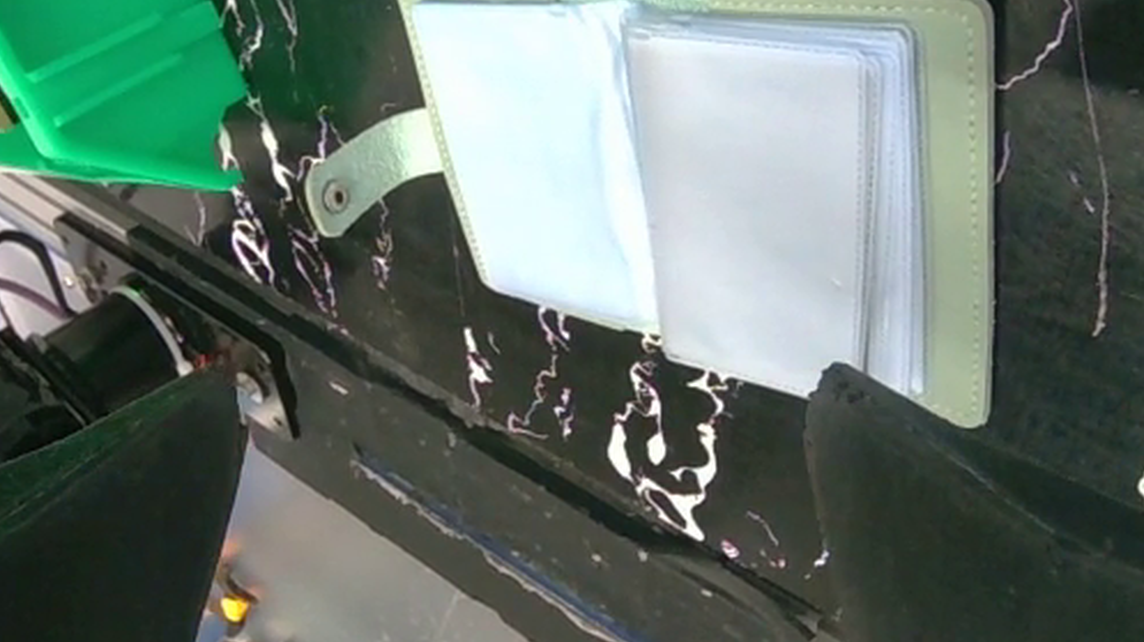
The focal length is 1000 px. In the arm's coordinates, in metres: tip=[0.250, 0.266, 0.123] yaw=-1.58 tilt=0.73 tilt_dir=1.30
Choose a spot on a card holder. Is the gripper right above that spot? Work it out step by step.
Card holder: pixel (705, 146)
Where the gripper would land: (794, 110)
Error right in the picture ≈ -0.019 m
Error up in the picture ≈ -0.016 m
Picture right, in the arm's axes = (cos(yaw), sin(yaw)) = (cos(-1.58), sin(-1.58)) = (-0.009, -1.000)
Picture up, in the arm's axes = (-sin(yaw), cos(yaw)) = (1.000, -0.009)
Move = error right · picture right + error up · picture up = -0.019 · (-0.009, -1.000) + (-0.016) · (1.000, -0.009) = (-0.016, 0.019) m
Target = tip + move = (0.250, 0.266) + (-0.016, 0.019) = (0.234, 0.285) m
Distance to move = √((-0.016)² + 0.019²) = 0.025 m
Lined up (within 0.02 m)? 0.025 ≥ 0.02, so no
